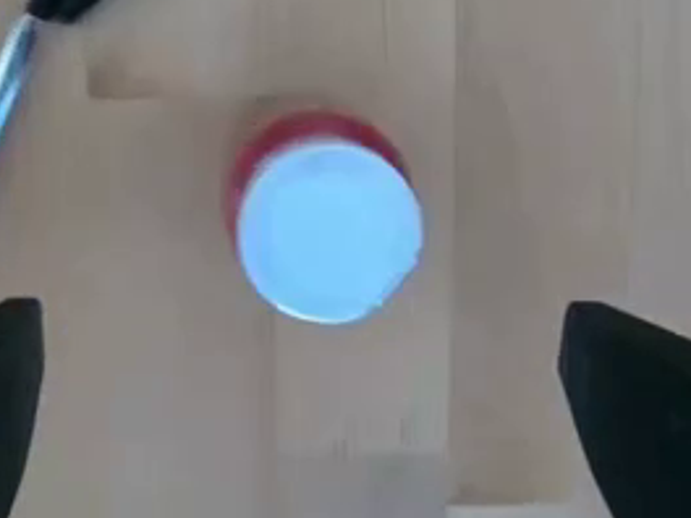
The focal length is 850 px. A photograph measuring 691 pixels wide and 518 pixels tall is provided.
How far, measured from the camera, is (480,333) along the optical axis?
23.7 centimetres

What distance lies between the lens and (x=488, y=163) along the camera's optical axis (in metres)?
0.227

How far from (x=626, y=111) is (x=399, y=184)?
0.123m

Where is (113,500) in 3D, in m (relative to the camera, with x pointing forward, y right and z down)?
(0.239, -0.066, 0.068)

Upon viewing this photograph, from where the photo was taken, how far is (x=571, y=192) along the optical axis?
23.1cm

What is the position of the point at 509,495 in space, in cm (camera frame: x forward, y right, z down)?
(24.9, 4.4, 6.5)

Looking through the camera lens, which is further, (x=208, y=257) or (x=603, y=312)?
(x=208, y=257)

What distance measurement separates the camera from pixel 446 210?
0.749 ft

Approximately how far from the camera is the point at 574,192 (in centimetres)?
23.1

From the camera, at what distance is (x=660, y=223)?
23.5 centimetres

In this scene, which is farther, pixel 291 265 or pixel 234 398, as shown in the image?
pixel 234 398

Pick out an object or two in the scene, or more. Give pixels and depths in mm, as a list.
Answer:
- red paint bottle (320, 221): 124 mm

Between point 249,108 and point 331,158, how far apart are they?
0.324 feet

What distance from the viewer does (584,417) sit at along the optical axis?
108 millimetres

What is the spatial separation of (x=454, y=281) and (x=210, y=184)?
0.228 ft

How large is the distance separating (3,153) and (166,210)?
0.045 m

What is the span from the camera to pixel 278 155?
0.126 metres

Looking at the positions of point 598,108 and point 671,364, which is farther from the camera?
point 598,108
